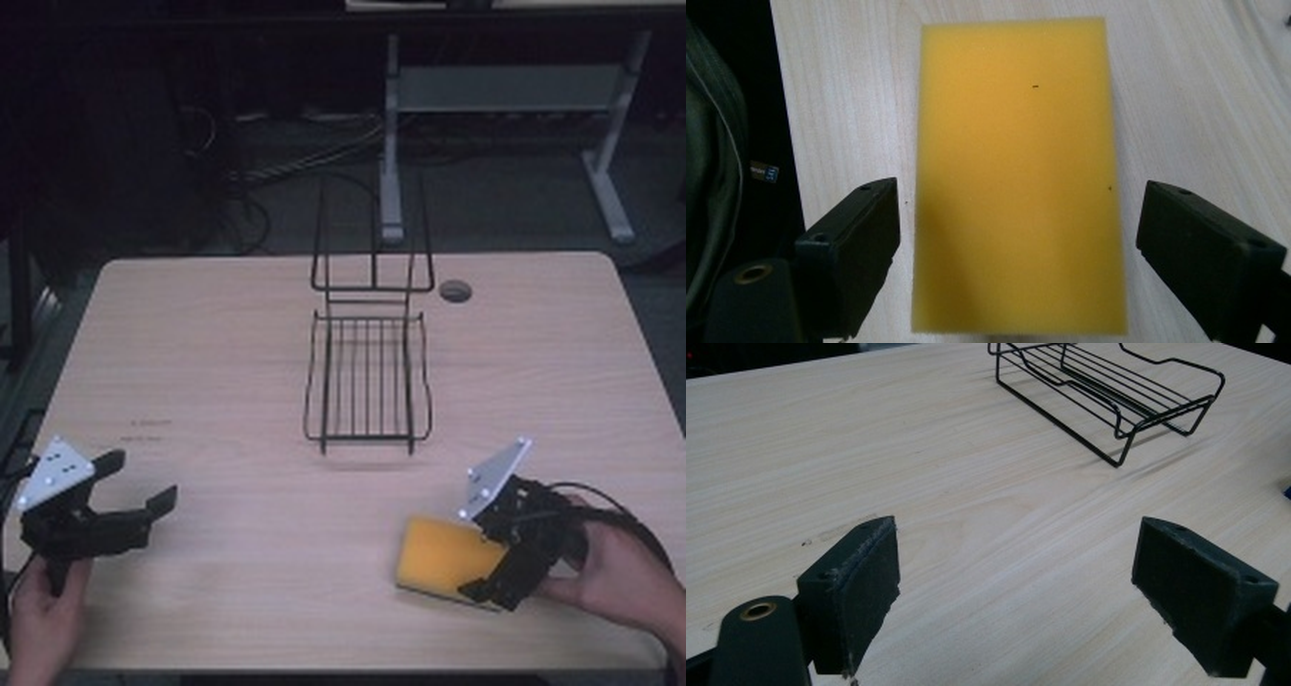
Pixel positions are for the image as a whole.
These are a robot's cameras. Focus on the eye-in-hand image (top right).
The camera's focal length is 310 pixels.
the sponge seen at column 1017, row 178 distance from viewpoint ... 0.106 meters
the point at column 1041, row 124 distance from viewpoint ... 0.109 meters
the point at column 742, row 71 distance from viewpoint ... 0.267 meters
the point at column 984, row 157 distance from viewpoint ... 0.108 meters
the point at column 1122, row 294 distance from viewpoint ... 0.098 meters
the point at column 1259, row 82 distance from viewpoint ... 0.139 meters
